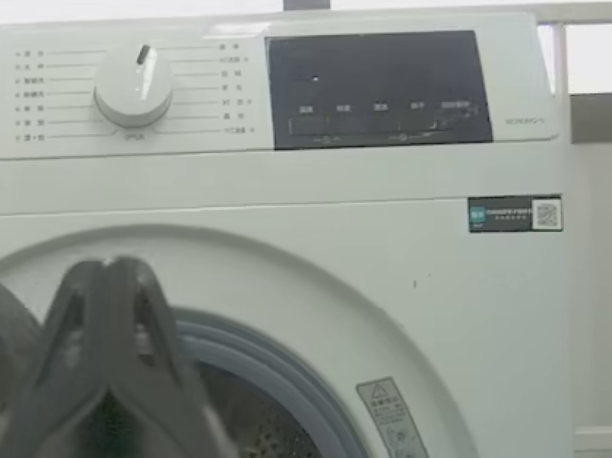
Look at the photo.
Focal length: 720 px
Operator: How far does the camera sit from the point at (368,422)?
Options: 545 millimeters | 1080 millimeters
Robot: 545 millimeters
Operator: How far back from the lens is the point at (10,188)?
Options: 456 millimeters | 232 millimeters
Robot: 456 millimeters
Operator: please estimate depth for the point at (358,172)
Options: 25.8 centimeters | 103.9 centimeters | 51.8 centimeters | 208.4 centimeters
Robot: 51.8 centimeters
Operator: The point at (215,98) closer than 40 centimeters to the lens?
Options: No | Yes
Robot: No
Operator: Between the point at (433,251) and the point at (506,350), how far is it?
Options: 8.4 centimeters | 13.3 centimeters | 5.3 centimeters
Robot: 8.4 centimeters
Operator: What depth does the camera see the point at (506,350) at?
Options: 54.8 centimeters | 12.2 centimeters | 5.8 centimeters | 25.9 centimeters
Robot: 54.8 centimeters
